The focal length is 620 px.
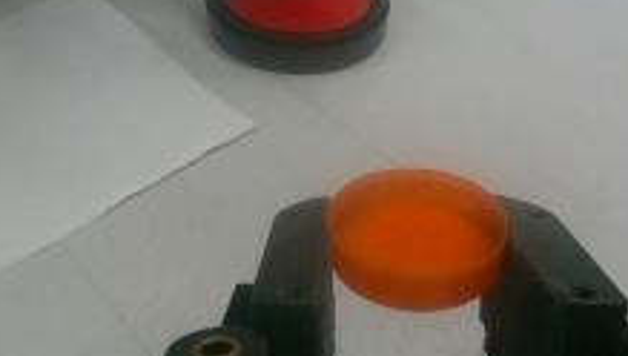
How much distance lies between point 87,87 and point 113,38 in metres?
0.029

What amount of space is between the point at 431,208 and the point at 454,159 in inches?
4.41

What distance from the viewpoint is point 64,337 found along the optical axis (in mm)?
149

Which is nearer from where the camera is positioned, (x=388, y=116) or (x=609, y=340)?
(x=609, y=340)

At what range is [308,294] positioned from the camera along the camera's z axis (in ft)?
0.215

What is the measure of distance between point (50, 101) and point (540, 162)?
160 millimetres

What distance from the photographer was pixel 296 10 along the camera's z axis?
0.233 meters

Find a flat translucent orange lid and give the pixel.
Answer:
[417,228]

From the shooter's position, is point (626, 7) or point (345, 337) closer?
point (345, 337)

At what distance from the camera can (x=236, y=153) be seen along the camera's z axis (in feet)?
0.639

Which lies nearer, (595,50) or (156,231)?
(156,231)

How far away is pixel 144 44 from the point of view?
23.4 centimetres

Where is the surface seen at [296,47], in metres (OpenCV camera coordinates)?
(-0.005, -0.044, 0.217)

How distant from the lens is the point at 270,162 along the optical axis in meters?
0.193

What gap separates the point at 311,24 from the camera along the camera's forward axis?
0.740 ft

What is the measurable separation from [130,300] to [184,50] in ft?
0.354

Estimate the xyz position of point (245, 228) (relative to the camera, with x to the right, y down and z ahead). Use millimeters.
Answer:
(-19, 14, 174)

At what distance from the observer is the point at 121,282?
16.0 cm
